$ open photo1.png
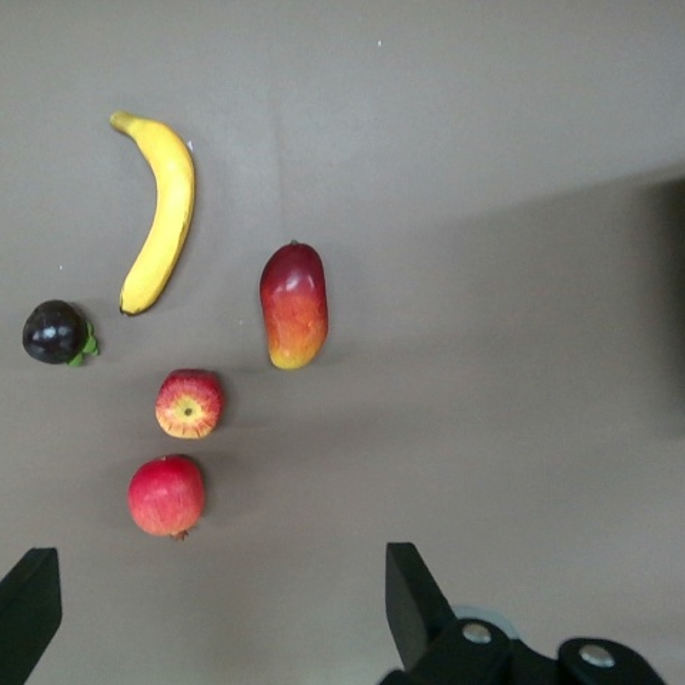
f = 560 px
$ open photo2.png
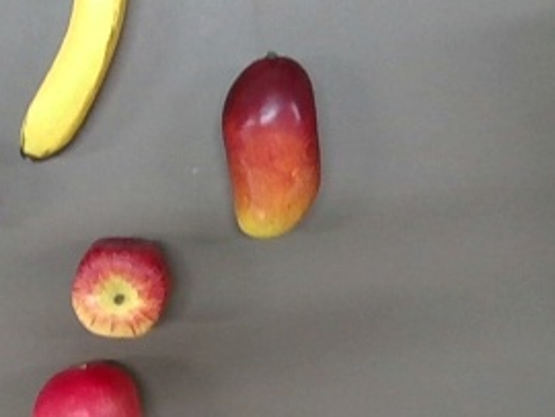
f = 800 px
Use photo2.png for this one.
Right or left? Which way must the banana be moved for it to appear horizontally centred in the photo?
Right

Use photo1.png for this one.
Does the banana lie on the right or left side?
Left

